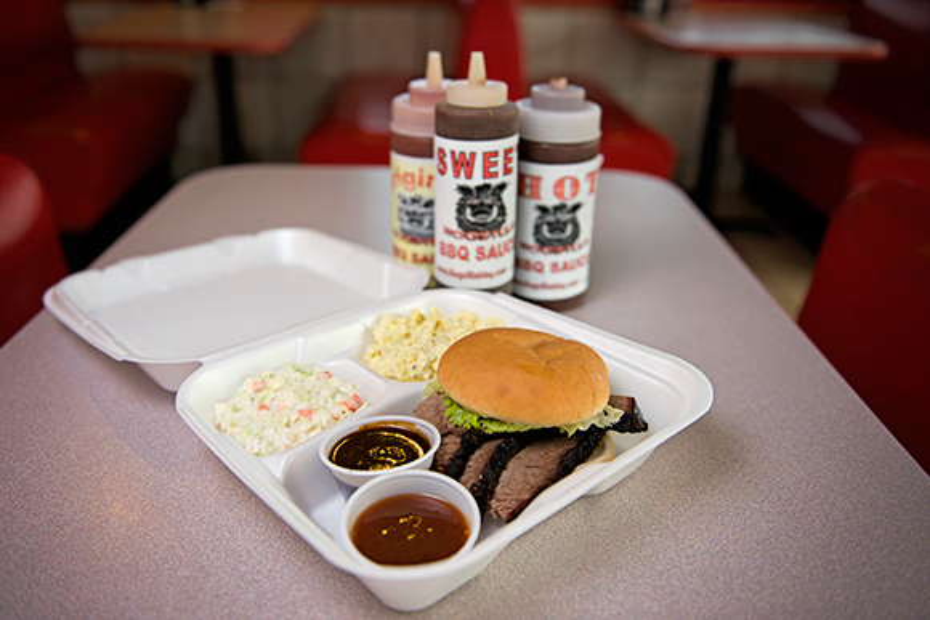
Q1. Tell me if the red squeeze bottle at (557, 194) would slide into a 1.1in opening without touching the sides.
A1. no

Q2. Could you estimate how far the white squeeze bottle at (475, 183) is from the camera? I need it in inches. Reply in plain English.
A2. From the lens, the white squeeze bottle at (475, 183) is about 26.9in away.

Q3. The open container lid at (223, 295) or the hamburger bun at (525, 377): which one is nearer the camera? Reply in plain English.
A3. Looking at the open container lid at (223, 295) and the hamburger bun at (525, 377), the camera sits closer to the hamburger bun.

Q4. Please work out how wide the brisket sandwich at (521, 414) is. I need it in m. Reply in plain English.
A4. The width of the brisket sandwich at (521, 414) is 0.127m.

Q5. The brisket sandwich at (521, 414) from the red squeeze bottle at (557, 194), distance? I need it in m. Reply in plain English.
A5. Straight-line distance, the brisket sandwich at (521, 414) to the red squeeze bottle at (557, 194): 0.223m.

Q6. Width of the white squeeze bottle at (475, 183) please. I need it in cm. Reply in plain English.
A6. The white squeeze bottle at (475, 183) is roughly 5.6cm across.

